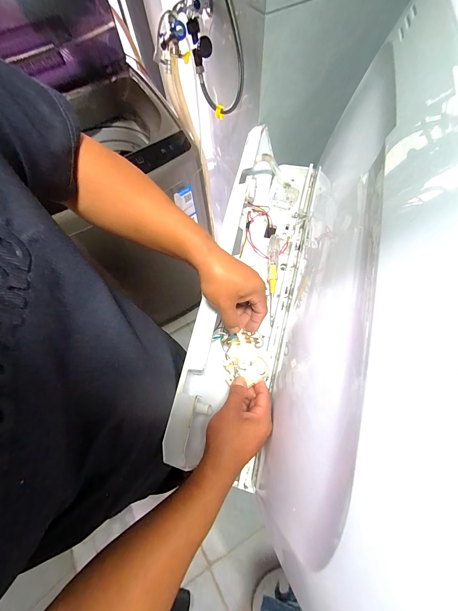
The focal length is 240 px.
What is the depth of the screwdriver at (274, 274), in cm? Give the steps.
Edges: (277, 236), (271, 325)
Physical size across the line of sight ≈ 19.0 cm
Size in the image = √((277 − 271)² + (325 − 236)²) = 89 px
Distance = focal length × physical size / size in the image = 240 × 19.0 / 89 = 51.2 cm
